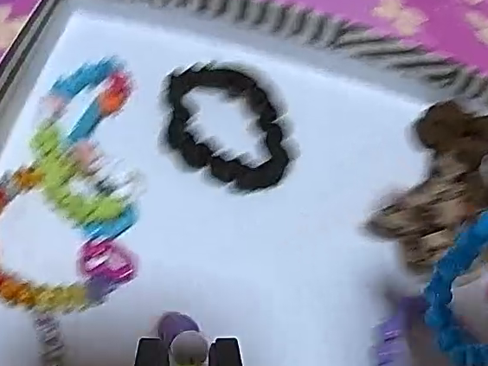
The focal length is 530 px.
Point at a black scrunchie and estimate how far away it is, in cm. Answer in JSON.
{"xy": [245, 178], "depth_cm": 23.5}
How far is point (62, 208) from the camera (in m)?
0.208
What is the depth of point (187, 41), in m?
0.280
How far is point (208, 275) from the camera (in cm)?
21.4
